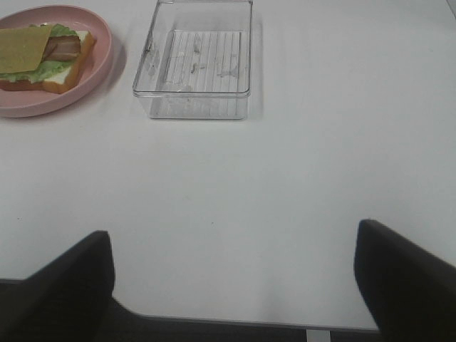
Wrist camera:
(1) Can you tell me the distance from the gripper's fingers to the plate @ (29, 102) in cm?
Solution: 42.3
